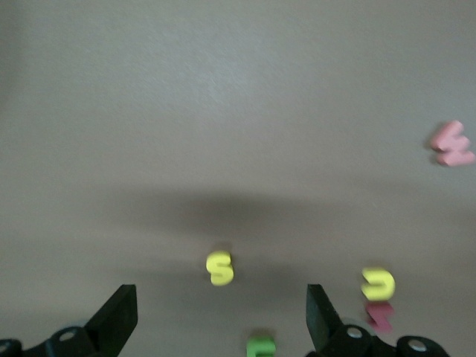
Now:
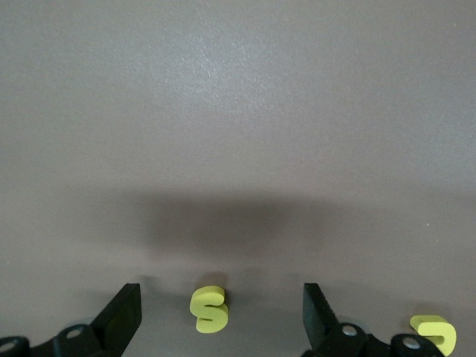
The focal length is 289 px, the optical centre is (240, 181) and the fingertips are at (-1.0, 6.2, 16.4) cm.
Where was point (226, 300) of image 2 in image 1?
[232, 260]
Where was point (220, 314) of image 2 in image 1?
[228, 271]
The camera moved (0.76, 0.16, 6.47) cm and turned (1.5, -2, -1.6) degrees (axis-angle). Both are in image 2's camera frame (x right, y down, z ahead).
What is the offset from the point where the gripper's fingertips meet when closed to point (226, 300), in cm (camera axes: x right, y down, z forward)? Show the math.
Same point in image 1: (232, 260)
Lens distortion: small
Without the rotation = (232, 260) rotated by (-1.5, 2, 1.6) degrees = (240, 268)
Disparity in y = 268 - 300 = -32 px
Pixels from centre = 268 - 181 = 87 px
Depth = (focal length * move down - pixels from centre * move ahead) / disparity = (289 * 0.16 - 87 * 6.47) / (-32) = (46.24 - 562.89) / (-32) = -516.65 / (-32) = 16.1 cm
Right of the camera = (x - centre x) * depth / focal length = (226 - 240) * 16.1 / 289 = -0.8 cm
Down from the camera = (y - centre y) * depth / focal length = (300 - 181) * 16.1 / 289 = 6.6 cm
Offset = (right, down, depth) - fingertips = (-0.8, 6.6, 16.1) - (-1.0, 6.2, 16.4) = (0.2, 0.4, -0.3) cm
Between the fingers? yes
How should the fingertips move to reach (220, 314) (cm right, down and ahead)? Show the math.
Same point in image 1: (228, 271)
Lens distortion: small
Without the rotation = (228, 271) rotated by (-1.5, 2, 1.6) degrees = (235, 279)
Disparity in y = 279 - 314 = -35 px
Pixels from centre = 279 - 181 = 98 px
Depth = (focal length * move down - pixels from centre * move ahead) / disparity = (289 * 0.16 - 98 * 6.47) / (-35) = (46.24 - 634.06) / (-35) = -587.82 / (-35) = 16.8 cm
Right of the camera = (x - centre x) * depth / focal length = (220 - 240) * 16.8 / 289 = -1.2 cm
Down from the camera = (y - centre y) * depth / focal length = (314 - 181) * 16.8 / 289 = 7.7 cm
Offset = (right, down, depth) - fingertips = (-1.2, 7.7, 16.8) - (-1.0, 6.2, 16.4) = (-0.2, 1.5, 0.4) cm
Between the fingers? maybe
